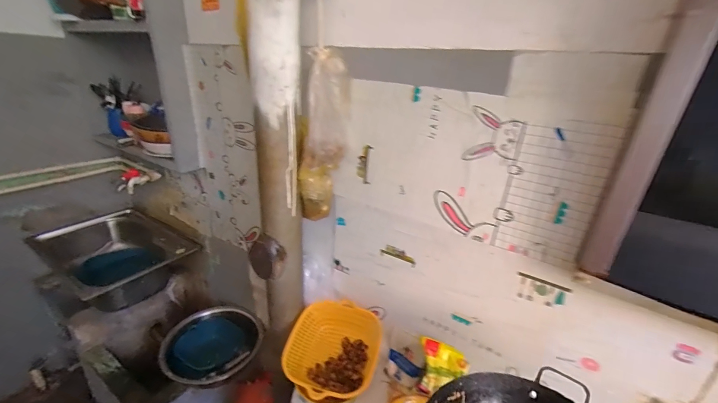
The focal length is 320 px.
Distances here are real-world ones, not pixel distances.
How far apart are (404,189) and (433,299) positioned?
295 mm

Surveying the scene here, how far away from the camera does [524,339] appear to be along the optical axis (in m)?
0.72

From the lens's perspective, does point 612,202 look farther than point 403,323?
No

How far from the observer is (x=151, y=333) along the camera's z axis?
4.947 feet

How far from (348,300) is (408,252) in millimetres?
257

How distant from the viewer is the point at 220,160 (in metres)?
1.23

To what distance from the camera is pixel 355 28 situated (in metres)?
0.74

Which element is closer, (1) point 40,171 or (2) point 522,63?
(2) point 522,63

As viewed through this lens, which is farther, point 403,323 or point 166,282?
point 166,282

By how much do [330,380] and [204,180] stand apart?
0.91 m

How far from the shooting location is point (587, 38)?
51.1cm

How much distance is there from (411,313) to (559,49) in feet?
2.23

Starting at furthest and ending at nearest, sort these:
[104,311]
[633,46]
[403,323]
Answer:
[104,311], [403,323], [633,46]

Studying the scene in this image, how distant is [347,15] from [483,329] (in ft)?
2.61

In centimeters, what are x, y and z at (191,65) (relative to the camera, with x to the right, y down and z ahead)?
(-58.0, -47.1, 111.0)

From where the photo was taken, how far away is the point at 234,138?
1098mm

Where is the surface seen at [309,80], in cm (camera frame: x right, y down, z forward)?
(-10.6, -26.2, 68.9)

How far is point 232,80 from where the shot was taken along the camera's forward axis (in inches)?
41.42

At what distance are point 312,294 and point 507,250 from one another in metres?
0.57

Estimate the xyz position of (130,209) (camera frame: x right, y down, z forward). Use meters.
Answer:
(-1.231, 0.041, 1.726)

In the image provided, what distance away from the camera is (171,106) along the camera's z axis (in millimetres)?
1121

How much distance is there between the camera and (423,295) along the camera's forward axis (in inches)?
32.68

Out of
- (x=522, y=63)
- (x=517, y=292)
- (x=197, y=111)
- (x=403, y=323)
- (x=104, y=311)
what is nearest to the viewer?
(x=522, y=63)
